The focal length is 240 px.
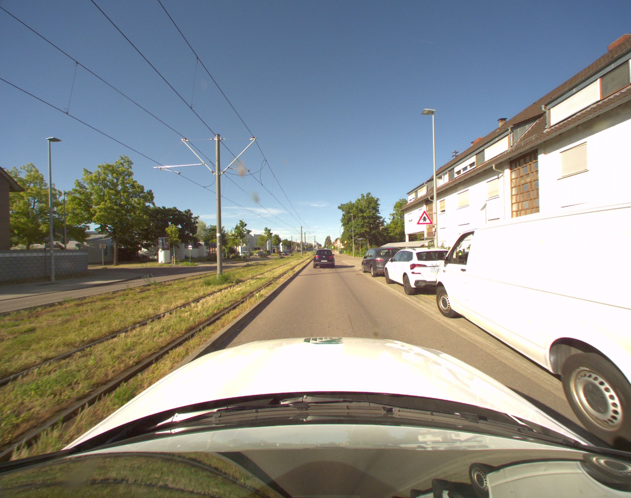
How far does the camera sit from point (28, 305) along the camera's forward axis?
804cm

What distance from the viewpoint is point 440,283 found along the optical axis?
212 inches

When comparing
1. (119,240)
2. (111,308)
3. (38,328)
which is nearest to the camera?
(38,328)

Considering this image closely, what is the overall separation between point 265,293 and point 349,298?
301cm

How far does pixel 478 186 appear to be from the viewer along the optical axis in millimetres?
18085

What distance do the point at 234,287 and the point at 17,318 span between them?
18.9 feet

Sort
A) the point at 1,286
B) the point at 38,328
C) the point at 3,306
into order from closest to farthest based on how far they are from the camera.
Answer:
the point at 38,328 < the point at 3,306 < the point at 1,286

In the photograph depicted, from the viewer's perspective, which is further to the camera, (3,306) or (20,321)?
(3,306)

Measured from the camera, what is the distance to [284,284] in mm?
10253

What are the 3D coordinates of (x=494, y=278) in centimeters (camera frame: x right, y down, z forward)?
(235, 41, 317)

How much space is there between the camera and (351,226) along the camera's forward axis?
49885 millimetres

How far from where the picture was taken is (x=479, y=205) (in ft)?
59.2

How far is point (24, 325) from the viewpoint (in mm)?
5448

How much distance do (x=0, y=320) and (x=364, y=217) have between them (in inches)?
1779

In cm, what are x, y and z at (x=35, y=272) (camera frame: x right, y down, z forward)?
(-1683, 143, 1397)

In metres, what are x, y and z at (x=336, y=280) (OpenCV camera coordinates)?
(0.82, 1.64, 11.92)

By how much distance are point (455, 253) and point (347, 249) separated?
63382 millimetres

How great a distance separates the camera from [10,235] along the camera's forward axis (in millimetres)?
17379

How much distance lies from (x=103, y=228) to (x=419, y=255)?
39.5 metres

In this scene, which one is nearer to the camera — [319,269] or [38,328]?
[38,328]

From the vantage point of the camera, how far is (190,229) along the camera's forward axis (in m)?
39.0

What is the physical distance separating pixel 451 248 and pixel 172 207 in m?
44.3

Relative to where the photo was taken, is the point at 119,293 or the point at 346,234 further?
the point at 346,234
